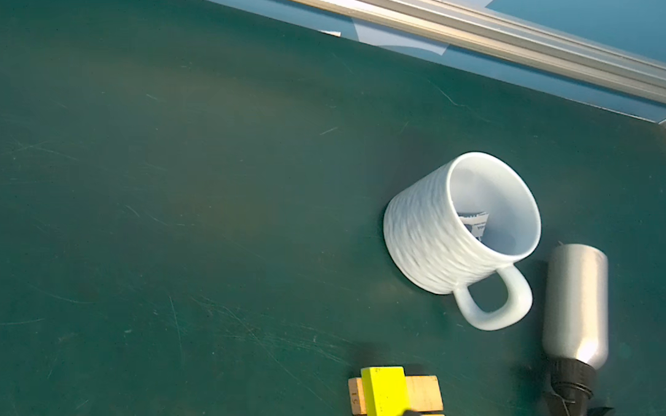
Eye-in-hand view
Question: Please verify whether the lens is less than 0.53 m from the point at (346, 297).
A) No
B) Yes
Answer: B) Yes

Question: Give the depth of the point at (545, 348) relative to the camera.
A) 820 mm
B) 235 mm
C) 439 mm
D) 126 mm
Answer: C) 439 mm

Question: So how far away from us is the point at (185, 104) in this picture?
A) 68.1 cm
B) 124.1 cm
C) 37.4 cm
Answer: C) 37.4 cm

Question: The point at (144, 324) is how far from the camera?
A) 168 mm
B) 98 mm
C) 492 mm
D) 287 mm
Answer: D) 287 mm

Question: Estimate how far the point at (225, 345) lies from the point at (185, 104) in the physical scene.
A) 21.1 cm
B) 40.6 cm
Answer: A) 21.1 cm

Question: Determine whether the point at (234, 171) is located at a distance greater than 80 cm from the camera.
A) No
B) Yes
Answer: A) No

